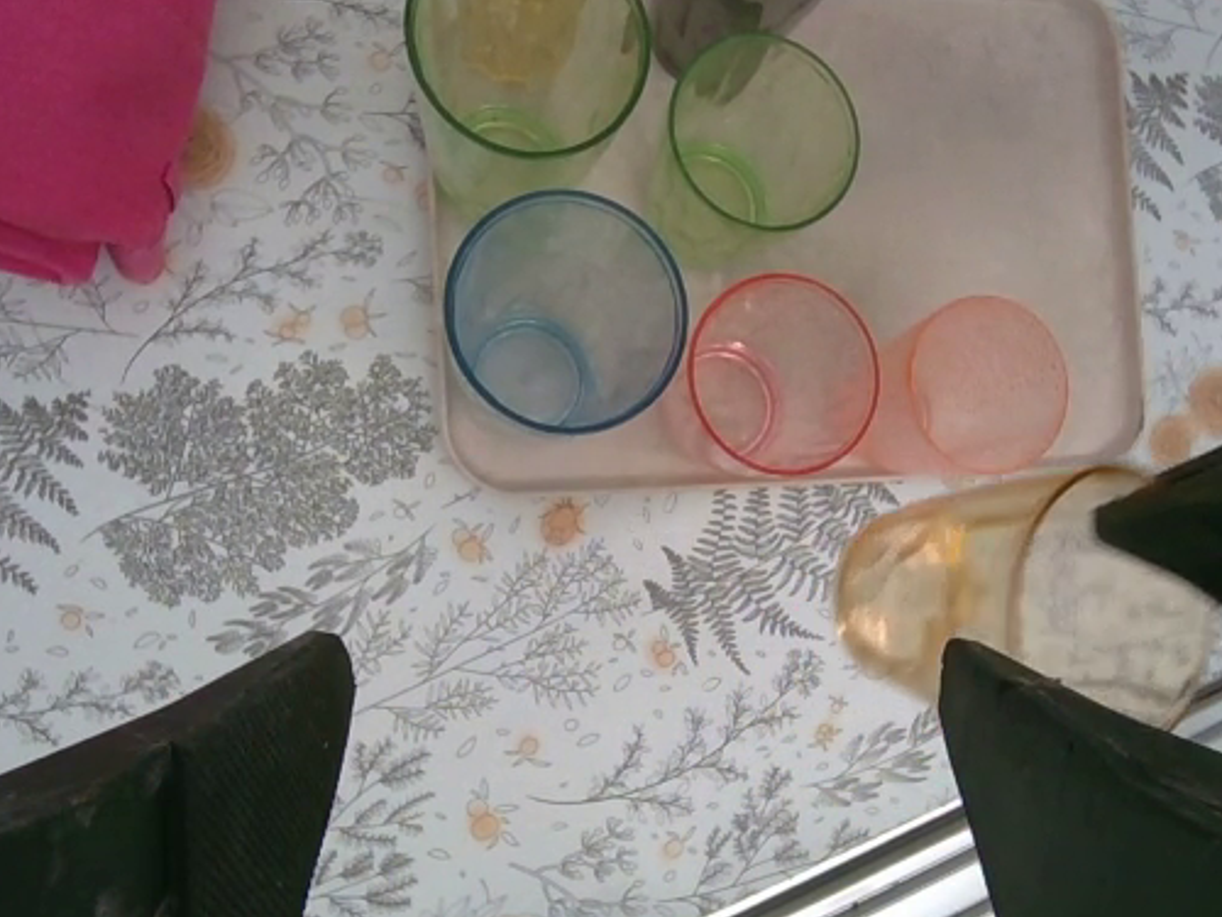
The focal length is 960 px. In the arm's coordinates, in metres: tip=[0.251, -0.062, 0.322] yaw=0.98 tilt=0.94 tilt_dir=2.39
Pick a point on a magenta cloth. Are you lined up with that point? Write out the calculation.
Magenta cloth: at (20, 81)
Spot straight below the gripper: (506, 608)
Gap right in the image ≈ -0.186 m
Gap up in the image ≈ 0.196 m
Image right, in the arm's axes = (cos(yaw), sin(yaw)) = (cos(0.98), sin(0.98)) = (0.557, 0.830)
Image up, in the arm's axes = (-sin(yaw), cos(yaw)) = (-0.830, 0.557)
Move = gap right · image right + gap up · image up = -0.186 · (0.557, 0.830) + 0.196 · (-0.830, 0.557) = (-0.266, -0.045) m
Goal = tip + move = (0.251, -0.062) + (-0.266, -0.045) = (-0.015, -0.107) m
Distance to move = √((-0.266)² + (-0.045)²) = 0.270 m
Lined up (within 0.02 m)? 0.270 ≥ 0.02, so no
